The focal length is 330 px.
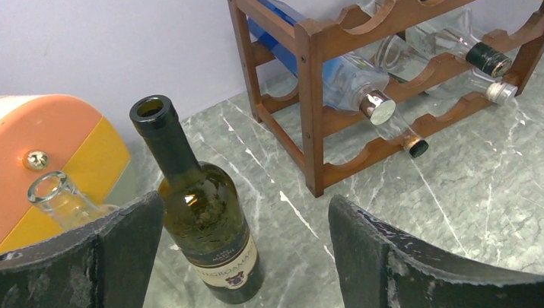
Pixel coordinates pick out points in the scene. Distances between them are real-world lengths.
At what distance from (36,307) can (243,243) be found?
10.61 inches

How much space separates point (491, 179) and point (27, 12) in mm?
710

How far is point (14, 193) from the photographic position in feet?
1.010

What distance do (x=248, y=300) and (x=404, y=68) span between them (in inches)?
19.66

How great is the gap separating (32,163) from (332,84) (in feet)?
1.086

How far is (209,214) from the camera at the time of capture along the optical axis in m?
0.269

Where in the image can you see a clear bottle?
(49, 188)

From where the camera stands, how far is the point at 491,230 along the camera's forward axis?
43.5 cm

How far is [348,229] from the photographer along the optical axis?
0.115m

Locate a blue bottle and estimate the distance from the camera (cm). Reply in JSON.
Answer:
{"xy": [353, 78], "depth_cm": 37.3}

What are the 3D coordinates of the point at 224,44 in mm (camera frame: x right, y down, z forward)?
(-91, -210, 630)

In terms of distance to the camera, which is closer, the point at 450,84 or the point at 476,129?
the point at 476,129

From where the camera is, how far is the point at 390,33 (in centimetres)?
36.3

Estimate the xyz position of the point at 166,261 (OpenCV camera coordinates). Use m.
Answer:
(-0.151, 0.153, 0.460)

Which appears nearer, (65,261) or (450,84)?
(65,261)

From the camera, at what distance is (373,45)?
653mm

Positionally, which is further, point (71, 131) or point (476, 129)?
point (476, 129)

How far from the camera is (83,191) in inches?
15.22

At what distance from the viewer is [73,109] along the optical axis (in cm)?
37.4
